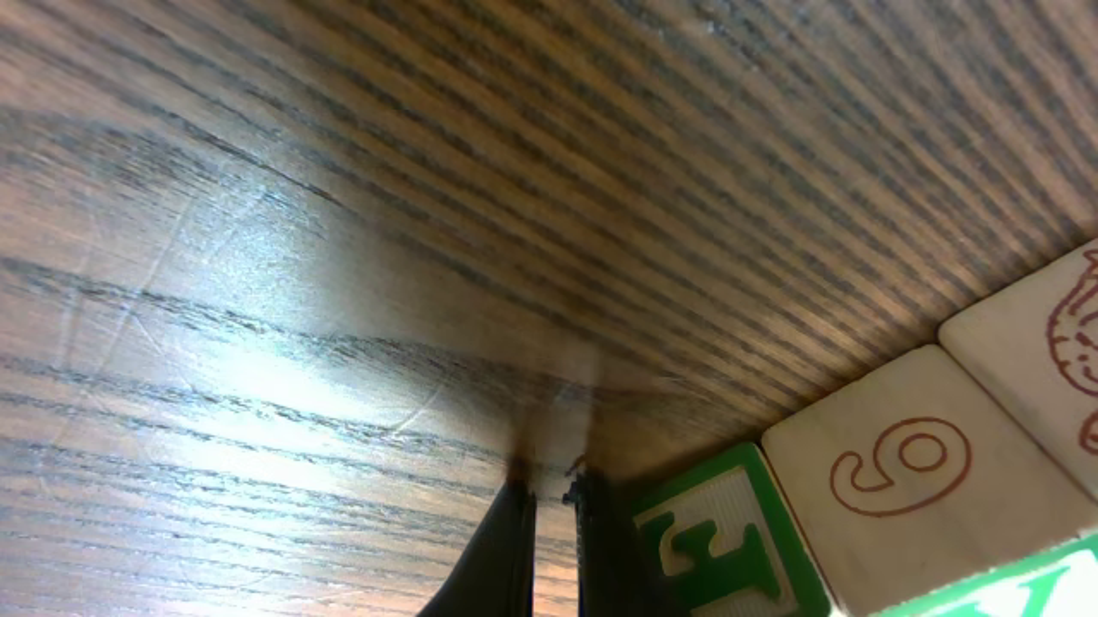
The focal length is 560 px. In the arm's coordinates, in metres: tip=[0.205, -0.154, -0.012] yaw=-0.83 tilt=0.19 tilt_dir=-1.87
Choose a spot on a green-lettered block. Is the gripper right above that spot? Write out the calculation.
Green-lettered block: pixel (721, 540)
Where the gripper would land: (544, 499)
Error right in the picture ≈ 0.025 m
Error up in the picture ≈ 0.007 m, ignoring height (the point only appears below the landing spot because of the viewpoint)
Picture right, in the arm's axes = (cos(yaw), sin(yaw)) = (cos(-0.83), sin(-0.83)) = (0.675, -0.738)
Picture up, in the arm's axes = (-sin(yaw), cos(yaw)) = (0.738, 0.675)
Move = error right × picture right + error up × picture up = 0.025 × (0.675, -0.738) + 0.007 × (0.738, 0.675) = (0.022, -0.014) m
Goal = tip + move = (0.205, -0.154) + (0.022, -0.014) = (0.227, -0.168) m
Length of the move = √(0.022² + (-0.014)²) = 0.026 m
Lined up (within 0.02 m)? 0.026 ≥ 0.02, so no
